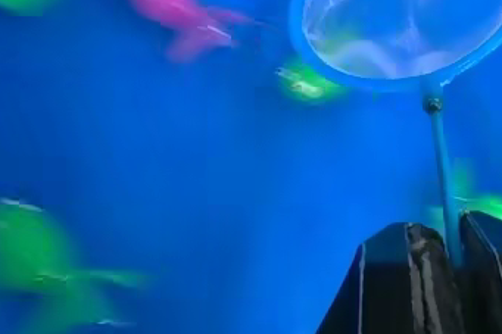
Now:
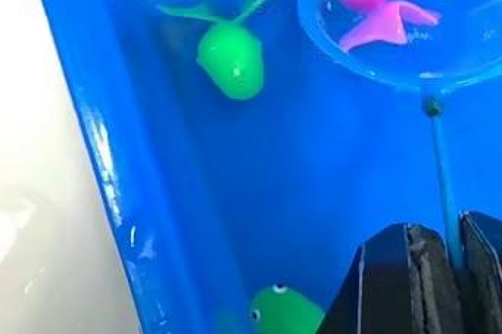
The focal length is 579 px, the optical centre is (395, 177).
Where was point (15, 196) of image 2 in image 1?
out of view
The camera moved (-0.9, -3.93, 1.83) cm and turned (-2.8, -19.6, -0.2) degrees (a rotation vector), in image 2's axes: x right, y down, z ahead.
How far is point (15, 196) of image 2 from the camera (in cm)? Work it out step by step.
Match in image 1: out of view, so can't triangulate
Depth by eye ≈ 18.2 cm
